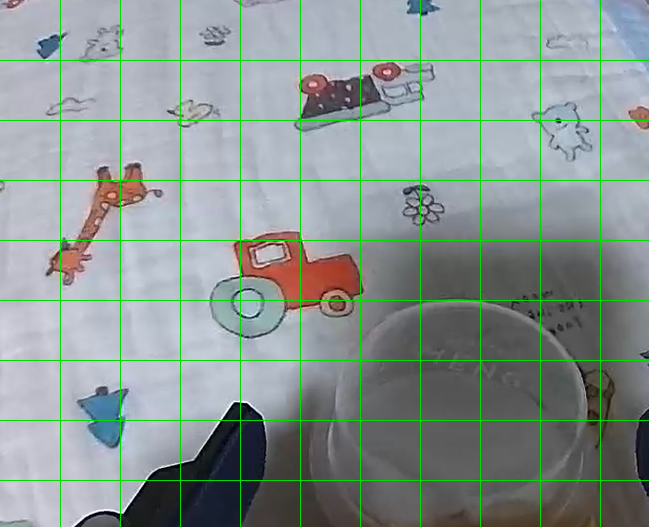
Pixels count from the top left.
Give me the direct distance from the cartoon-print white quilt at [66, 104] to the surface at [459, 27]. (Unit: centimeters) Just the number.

17.2

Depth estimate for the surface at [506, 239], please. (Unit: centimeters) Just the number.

17.9

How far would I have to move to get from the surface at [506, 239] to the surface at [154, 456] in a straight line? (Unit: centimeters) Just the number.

12.4

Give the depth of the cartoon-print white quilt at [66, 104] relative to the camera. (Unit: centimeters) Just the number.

22.4

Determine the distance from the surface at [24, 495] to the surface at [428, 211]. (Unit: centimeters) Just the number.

15.3

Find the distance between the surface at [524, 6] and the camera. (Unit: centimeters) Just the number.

24.6

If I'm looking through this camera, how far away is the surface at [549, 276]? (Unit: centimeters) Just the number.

17.1

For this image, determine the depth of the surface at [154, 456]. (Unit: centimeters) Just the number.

15.0

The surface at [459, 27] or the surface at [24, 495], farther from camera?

surface at [459, 27]

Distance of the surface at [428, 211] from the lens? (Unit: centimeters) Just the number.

18.6

